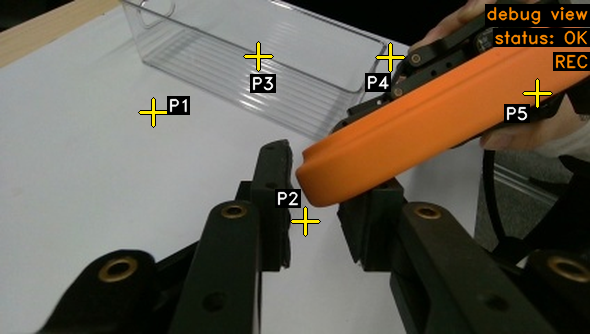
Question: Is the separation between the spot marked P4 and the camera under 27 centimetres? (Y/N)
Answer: N

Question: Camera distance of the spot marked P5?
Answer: That's 8.1 centimetres.

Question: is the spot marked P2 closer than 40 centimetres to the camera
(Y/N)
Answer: Y

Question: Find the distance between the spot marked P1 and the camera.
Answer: It's roughly 31.1 centimetres from the lens.

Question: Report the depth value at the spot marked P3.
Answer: I'd estimate 27.6 centimetres.

